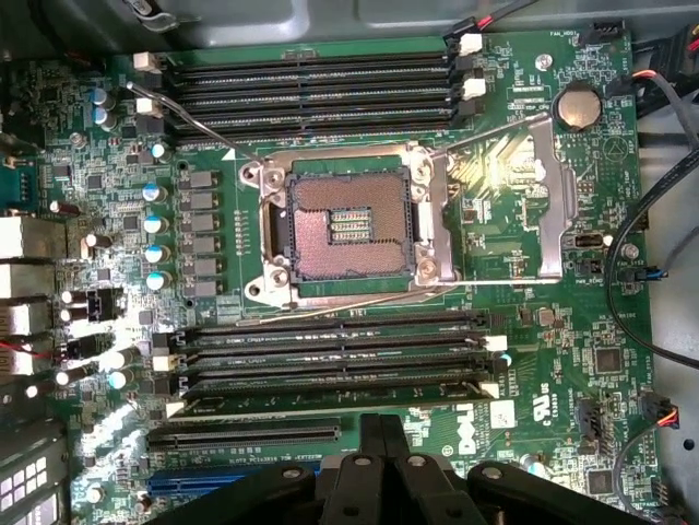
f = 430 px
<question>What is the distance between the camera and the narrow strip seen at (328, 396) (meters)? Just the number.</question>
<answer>0.194</answer>
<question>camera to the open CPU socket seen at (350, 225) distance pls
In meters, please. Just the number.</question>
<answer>0.208</answer>
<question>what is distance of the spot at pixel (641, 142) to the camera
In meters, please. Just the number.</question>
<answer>0.222</answer>
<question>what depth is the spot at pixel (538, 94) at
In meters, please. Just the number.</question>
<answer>0.211</answer>
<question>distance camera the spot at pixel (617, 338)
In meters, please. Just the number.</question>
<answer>0.209</answer>
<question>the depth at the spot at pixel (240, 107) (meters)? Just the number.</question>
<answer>0.207</answer>
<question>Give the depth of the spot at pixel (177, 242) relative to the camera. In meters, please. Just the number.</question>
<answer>0.209</answer>
